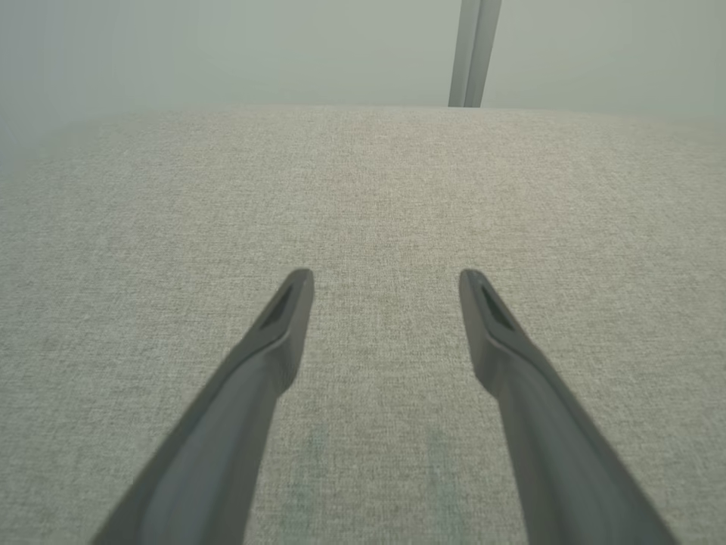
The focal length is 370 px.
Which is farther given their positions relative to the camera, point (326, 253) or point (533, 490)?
point (326, 253)

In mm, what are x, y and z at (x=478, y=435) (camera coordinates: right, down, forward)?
(47, 66, 149)

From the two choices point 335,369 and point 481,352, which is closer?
point 481,352

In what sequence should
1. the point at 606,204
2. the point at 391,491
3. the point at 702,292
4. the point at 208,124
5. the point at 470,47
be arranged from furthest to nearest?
the point at 470,47, the point at 208,124, the point at 606,204, the point at 702,292, the point at 391,491

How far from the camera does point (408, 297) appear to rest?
19.4 centimetres

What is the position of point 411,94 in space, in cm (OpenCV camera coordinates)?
(9.6, -34.6, 69.2)

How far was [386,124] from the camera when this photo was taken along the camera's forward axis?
35.1 centimetres

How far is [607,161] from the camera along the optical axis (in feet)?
0.946

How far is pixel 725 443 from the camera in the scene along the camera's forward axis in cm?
14.3

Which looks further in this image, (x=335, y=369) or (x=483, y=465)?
(x=335, y=369)

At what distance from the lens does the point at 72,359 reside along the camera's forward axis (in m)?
0.174

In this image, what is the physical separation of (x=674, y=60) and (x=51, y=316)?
37.49 inches

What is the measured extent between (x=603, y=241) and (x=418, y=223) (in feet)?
0.373

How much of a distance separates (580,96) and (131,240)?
2.648 feet

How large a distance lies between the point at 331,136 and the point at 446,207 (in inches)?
5.59

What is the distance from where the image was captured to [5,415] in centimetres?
15.7

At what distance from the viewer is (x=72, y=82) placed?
0.672m

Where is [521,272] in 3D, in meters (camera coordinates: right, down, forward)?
(0.089, 0.000, 0.203)

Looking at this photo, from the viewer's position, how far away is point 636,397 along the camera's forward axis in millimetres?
157

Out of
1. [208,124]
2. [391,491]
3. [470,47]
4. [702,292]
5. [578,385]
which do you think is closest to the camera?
[391,491]

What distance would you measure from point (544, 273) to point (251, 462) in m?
0.184

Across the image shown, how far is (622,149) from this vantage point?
0.307 metres

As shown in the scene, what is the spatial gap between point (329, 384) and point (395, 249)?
90mm
